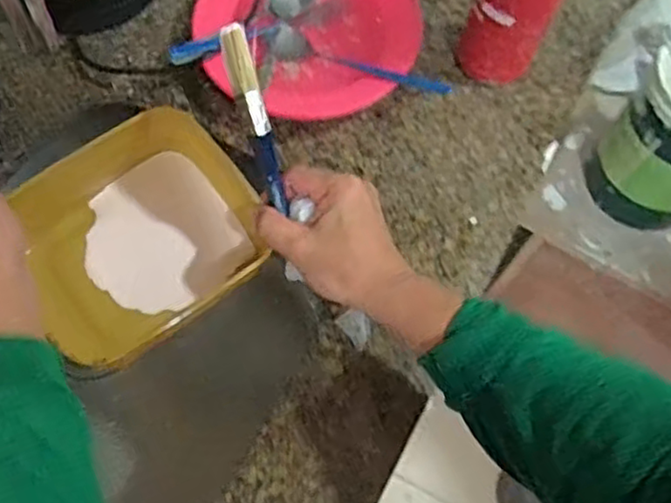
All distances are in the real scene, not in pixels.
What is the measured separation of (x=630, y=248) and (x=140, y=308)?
75.2cm

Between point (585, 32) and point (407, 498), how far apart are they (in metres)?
1.048

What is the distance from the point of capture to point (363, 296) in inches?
19.33

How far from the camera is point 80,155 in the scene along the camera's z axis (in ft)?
1.842

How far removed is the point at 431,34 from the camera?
744 millimetres

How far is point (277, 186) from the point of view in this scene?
52.6 centimetres

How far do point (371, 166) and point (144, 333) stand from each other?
27.2 centimetres

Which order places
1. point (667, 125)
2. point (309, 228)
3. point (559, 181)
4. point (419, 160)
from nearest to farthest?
point (309, 228) → point (419, 160) → point (667, 125) → point (559, 181)

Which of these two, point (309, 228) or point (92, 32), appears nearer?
point (309, 228)

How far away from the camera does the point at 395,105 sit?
69.8cm

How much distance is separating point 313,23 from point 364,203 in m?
0.297

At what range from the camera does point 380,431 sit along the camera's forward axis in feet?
1.803

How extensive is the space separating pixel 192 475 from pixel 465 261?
0.361 meters

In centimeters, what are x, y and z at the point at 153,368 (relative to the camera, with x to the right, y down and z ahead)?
(-20.0, 12.8, 70.4)

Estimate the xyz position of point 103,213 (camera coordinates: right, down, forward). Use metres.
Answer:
(-0.209, -0.033, 0.589)

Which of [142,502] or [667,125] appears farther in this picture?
[667,125]

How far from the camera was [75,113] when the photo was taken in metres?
0.670

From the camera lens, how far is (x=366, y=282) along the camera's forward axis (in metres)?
0.490

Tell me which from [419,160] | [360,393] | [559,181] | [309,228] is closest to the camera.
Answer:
[309,228]

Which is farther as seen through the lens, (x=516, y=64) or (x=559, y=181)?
(x=559, y=181)

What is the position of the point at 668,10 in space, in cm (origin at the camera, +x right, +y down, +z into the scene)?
(53.8, -38.8, 122.9)

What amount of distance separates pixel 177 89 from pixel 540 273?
0.679 meters

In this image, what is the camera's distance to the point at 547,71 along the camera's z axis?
732 millimetres
